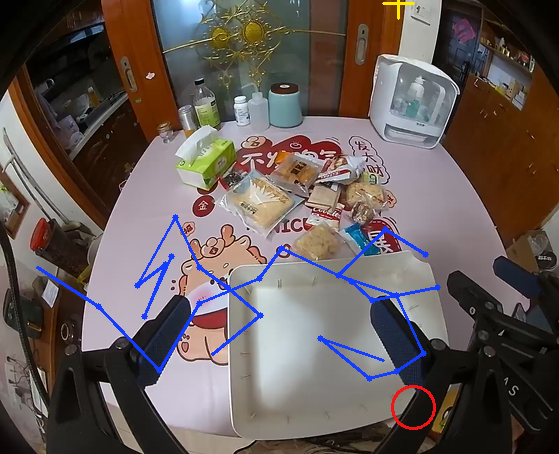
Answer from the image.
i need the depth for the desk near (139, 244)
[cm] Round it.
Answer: 43 cm
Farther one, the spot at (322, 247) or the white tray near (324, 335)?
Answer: The spot at (322, 247)
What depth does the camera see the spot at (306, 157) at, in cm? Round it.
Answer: 52 cm
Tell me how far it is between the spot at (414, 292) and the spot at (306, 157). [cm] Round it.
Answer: 40 cm
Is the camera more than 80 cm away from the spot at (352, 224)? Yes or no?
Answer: No
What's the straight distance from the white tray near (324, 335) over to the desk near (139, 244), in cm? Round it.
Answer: 44 cm
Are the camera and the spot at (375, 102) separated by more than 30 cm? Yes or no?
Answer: Yes
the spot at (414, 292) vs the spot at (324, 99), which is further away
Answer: The spot at (324, 99)
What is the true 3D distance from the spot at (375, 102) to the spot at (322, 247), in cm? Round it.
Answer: 56 cm
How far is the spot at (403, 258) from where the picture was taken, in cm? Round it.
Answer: 32 cm
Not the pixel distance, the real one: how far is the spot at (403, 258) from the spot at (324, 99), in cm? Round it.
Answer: 66 cm
